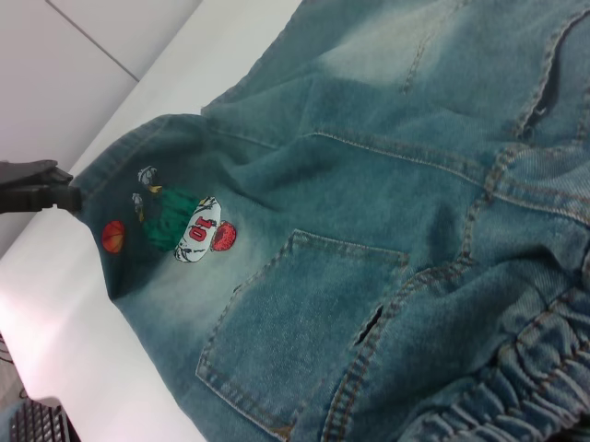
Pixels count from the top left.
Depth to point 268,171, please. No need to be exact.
About 16 in.
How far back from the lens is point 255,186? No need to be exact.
About 17 in.
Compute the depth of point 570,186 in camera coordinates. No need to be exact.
About 9 in.
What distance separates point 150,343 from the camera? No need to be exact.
About 16 in.
